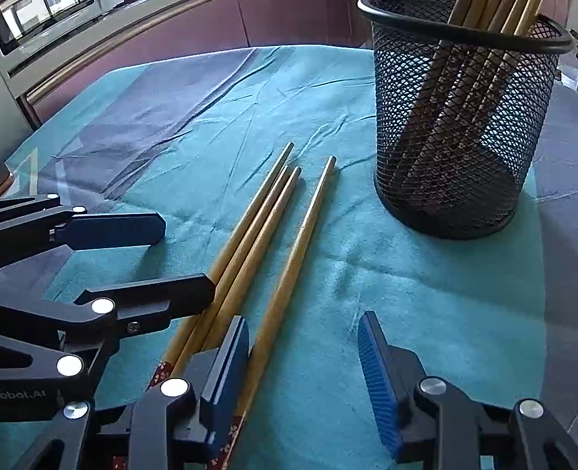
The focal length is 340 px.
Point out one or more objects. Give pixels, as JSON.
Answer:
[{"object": "black mesh cup", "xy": [459, 119]}]

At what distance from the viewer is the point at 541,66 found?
80mm

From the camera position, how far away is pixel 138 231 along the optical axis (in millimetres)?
169

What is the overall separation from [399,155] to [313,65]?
0.193 meters

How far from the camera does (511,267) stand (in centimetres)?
12.9

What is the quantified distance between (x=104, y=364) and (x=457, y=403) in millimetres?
99

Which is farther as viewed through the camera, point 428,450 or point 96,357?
point 96,357

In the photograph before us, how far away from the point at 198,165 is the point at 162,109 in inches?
4.74

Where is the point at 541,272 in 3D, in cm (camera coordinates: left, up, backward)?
(-11.5, -1.7, -12.3)

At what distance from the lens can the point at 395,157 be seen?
14.2 cm

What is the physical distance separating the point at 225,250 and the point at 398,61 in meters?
0.112

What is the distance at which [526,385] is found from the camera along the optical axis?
95mm

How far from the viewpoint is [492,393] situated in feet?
0.318

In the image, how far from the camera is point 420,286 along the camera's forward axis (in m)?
0.133

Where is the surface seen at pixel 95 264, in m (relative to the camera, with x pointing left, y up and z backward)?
(0.115, -0.017, -0.177)

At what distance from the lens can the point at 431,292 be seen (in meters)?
0.131

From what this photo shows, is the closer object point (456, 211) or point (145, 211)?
point (456, 211)
